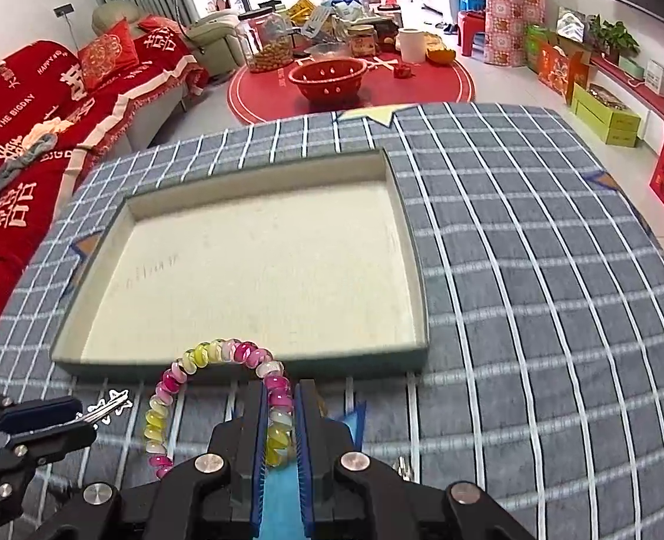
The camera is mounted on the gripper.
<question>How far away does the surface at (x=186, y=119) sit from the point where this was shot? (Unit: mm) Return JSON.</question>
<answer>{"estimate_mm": 1956}</answer>
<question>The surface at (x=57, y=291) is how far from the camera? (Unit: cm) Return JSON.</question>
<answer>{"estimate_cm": 32.8}</answer>
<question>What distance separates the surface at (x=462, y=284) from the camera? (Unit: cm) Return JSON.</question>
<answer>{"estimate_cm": 26.0}</answer>
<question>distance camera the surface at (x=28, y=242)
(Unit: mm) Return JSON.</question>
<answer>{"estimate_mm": 742}</answer>
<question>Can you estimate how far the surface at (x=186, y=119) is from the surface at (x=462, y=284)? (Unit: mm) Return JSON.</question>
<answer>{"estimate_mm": 2163}</answer>
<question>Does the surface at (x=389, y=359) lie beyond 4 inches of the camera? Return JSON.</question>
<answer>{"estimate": true}</answer>
